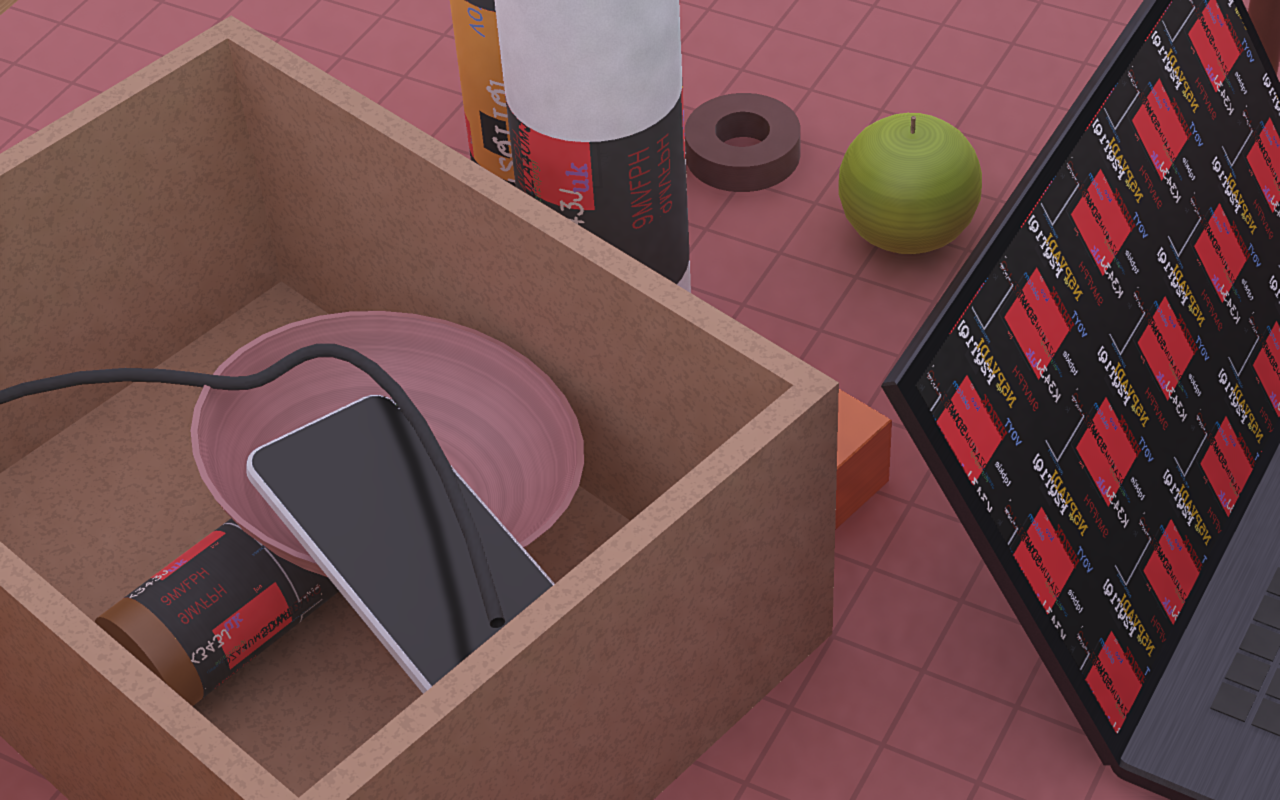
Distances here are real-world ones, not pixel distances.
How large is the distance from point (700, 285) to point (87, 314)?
32.8 centimetres

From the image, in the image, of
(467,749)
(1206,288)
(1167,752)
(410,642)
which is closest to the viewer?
(467,749)

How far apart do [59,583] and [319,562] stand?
0.698ft

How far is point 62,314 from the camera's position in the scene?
112.7 cm

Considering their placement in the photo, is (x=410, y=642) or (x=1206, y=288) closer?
(x=410, y=642)

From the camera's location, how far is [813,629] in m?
1.036

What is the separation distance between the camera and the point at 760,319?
1.206 meters

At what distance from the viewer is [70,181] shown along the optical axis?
108.8 centimetres

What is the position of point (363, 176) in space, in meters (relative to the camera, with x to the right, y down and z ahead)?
(-0.136, -0.110, 1.100)

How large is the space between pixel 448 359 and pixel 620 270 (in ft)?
0.444

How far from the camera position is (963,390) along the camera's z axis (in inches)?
36.36

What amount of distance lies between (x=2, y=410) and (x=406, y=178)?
0.245 meters

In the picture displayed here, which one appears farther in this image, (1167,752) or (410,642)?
(1167,752)

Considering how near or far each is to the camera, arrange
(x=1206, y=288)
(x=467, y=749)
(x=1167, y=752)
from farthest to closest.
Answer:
(x=1206, y=288), (x=1167, y=752), (x=467, y=749)

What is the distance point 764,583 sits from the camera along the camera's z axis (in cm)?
97.3

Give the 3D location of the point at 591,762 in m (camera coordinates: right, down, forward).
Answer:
(-0.020, 0.151, 0.932)

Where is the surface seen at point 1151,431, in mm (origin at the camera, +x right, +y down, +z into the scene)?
(235, 14, 1025)

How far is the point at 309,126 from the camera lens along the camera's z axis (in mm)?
1111

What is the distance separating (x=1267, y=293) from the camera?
1112 millimetres

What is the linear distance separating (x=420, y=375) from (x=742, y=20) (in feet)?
1.364

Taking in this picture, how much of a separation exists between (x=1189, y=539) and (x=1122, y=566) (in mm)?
59

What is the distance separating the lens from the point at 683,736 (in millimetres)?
987

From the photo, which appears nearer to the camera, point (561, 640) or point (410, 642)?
point (561, 640)
